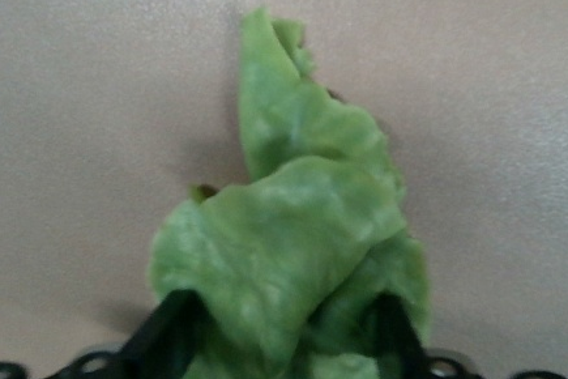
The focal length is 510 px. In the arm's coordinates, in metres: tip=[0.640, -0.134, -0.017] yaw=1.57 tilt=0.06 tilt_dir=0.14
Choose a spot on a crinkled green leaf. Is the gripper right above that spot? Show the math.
Crinkled green leaf: pixel (293, 251)
Where the gripper would land: (284, 330)
Gap right in the picture ≈ 0.005 m
Gap up in the picture ≈ 0.040 m
Picture right, in the arm's axes = (cos(yaw), sin(yaw)) = (cos(1.57), sin(1.57)) = (0.001, 1.000)
Picture up, in the arm's axes = (-sin(yaw), cos(yaw)) = (-1.000, 0.001)
Move = gap right × picture right + gap up × picture up = 0.005 × (0.001, 1.000) + 0.040 × (-1.000, 0.001) = (-0.040, 0.005) m
Target = tip + move = (0.640, -0.134) + (-0.040, 0.005) = (0.600, -0.129) m
Length of the move = √((-0.040)² + 0.005²) = 0.040 m
Lined up (within 0.02 m)? 0.040 ≥ 0.02, so no
